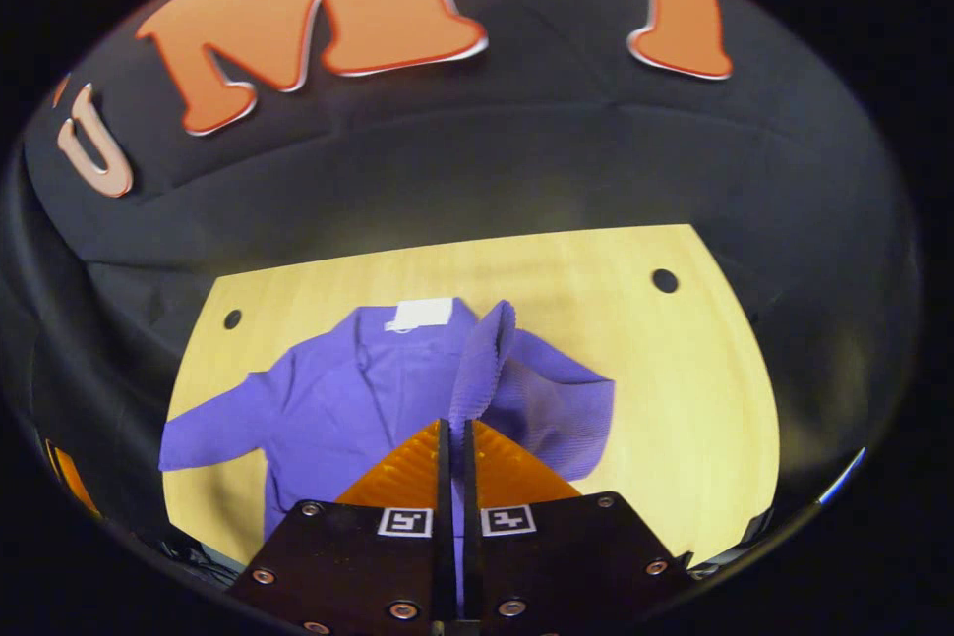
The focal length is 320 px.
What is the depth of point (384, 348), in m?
0.481
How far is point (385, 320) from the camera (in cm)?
51.0
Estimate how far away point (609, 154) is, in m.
0.353
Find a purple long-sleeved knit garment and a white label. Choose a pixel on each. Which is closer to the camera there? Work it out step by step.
Purple long-sleeved knit garment: pixel (364, 400), depth ≈ 42.0 cm
White label: pixel (420, 312), depth ≈ 50.6 cm
Compare the depths: 42.0 < 50.6
Answer: purple long-sleeved knit garment
